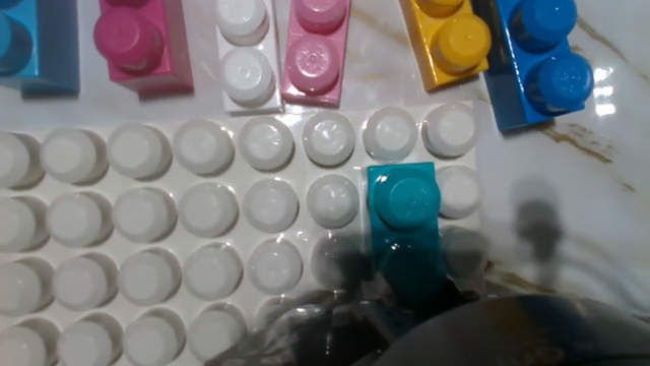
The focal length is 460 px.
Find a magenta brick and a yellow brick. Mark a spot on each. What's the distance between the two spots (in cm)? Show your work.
Magenta brick: pixel (140, 36), depth ≈ 20.7 cm
Yellow brick: pixel (439, 18), depth ≈ 24.6 cm
Gap across the image ≈ 14.4 cm
Depth gap = 24.6 - 20.7 = 3.9 cm
Total distance = √(gap across the image² + depth gap²) = √(14.4² + 3.9²) = 14.9 cm
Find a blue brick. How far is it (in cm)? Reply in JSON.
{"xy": [39, 39], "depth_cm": 22.3}
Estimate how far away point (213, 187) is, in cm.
22.9
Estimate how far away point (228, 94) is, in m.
0.23
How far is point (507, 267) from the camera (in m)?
0.27
